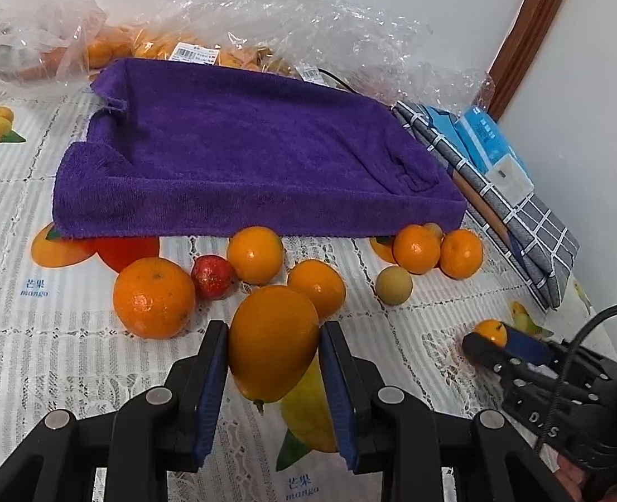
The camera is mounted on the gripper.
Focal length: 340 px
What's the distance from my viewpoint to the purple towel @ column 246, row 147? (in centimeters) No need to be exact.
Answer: 29
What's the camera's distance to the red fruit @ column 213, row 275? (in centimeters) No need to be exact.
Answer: 18
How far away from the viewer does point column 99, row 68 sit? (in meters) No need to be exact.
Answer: 0.31
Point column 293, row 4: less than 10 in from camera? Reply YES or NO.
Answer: NO.
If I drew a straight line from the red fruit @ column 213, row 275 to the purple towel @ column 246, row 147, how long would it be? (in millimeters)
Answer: 156
